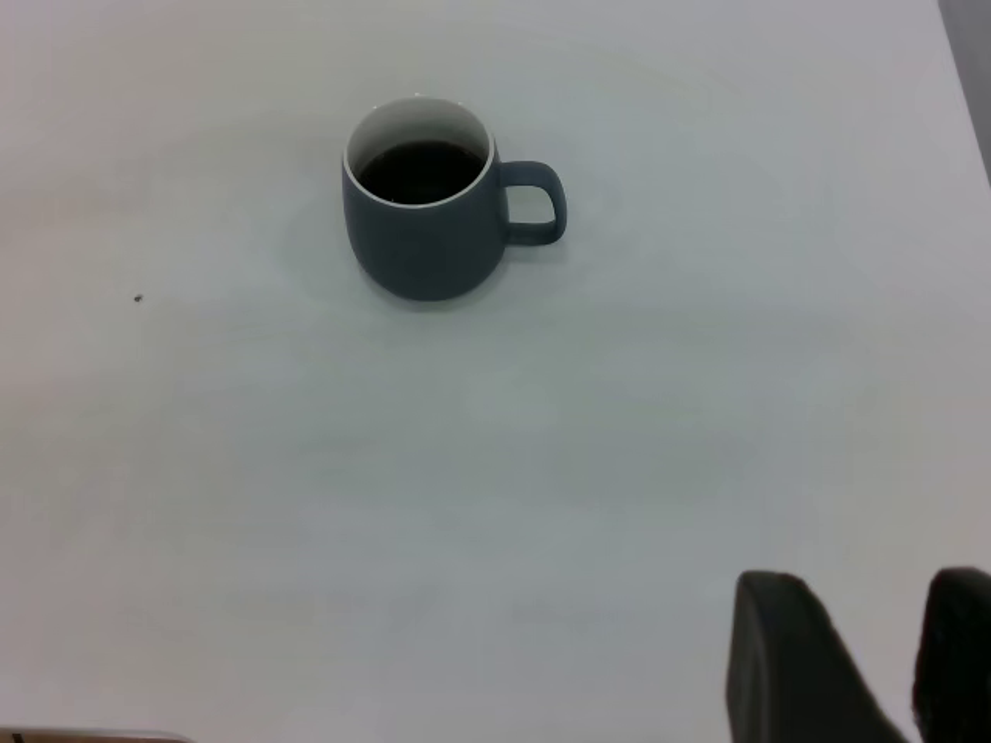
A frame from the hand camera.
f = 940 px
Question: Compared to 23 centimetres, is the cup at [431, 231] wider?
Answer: No

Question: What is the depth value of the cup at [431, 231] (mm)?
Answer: Approx. 511 millimetres

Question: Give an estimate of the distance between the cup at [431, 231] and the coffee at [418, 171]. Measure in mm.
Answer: Approx. 72 millimetres

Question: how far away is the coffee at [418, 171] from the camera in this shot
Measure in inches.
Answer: Approx. 22.3 inches

